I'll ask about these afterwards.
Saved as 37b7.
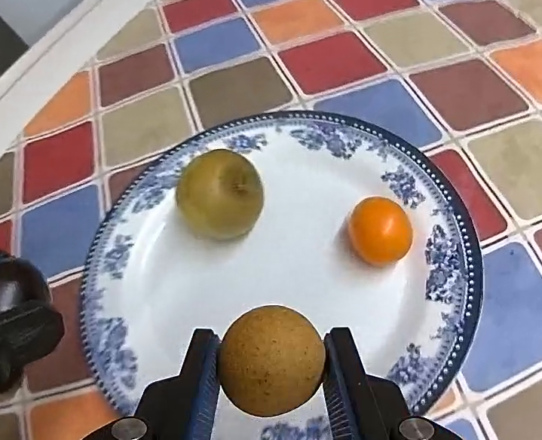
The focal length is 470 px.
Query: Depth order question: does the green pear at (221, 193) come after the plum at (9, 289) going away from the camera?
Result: yes
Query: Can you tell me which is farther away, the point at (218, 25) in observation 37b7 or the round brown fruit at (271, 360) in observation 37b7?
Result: That's the point at (218, 25) in observation 37b7.
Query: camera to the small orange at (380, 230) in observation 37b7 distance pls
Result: I'd estimate 226 mm.
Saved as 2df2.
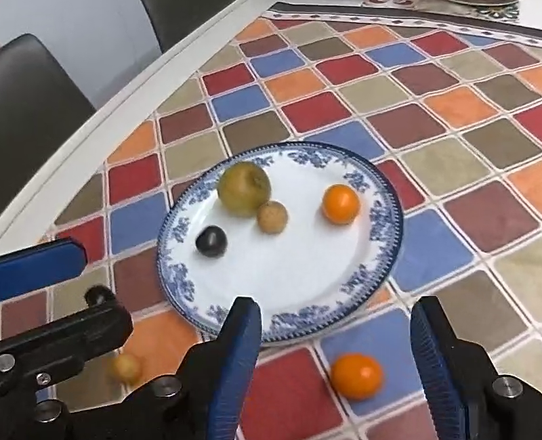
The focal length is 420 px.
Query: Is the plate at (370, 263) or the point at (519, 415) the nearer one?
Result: The point at (519, 415) is closest.
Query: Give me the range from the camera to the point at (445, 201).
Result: The depth is 355 mm.
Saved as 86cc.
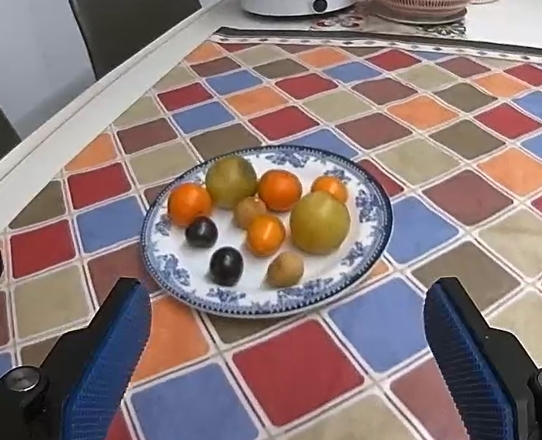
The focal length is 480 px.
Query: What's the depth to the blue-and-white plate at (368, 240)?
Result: It's about 382 mm away.
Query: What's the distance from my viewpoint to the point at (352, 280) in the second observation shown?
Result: The camera is 313 mm from the point at (352, 280) in the second observation shown.
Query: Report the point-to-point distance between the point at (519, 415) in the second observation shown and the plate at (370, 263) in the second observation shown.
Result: Looks like 254 mm.
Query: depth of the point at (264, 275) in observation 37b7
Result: Roughly 250 mm.
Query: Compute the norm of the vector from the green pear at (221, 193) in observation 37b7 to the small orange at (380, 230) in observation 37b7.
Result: ~83 mm
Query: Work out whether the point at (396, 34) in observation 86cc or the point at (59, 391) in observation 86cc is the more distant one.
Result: The point at (396, 34) in observation 86cc lies farther out.
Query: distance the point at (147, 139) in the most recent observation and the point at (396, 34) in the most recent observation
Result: The distance is about 480 mm.
